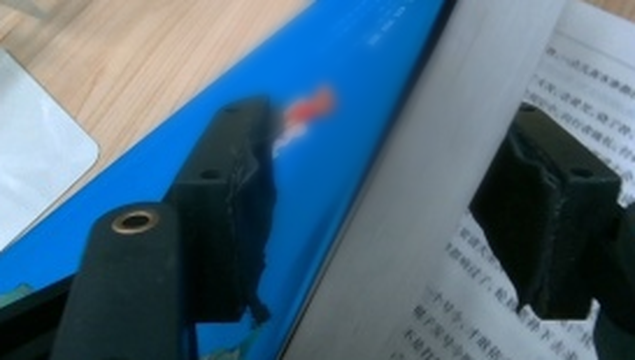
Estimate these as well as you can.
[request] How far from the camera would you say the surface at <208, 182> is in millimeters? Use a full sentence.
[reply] The distance between the camera and the surface at <208, 182> comes out to 77 mm.
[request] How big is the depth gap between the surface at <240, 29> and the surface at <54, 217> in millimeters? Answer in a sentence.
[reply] The distance from the camera to the surface at <240, 29> exceeds that to the surface at <54, 217> by 36 mm.
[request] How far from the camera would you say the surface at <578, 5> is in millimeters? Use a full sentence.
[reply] The distance between the camera and the surface at <578, 5> comes out to 200 mm.
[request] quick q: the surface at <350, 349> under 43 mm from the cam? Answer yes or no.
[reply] No
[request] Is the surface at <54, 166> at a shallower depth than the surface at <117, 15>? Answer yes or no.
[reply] Yes
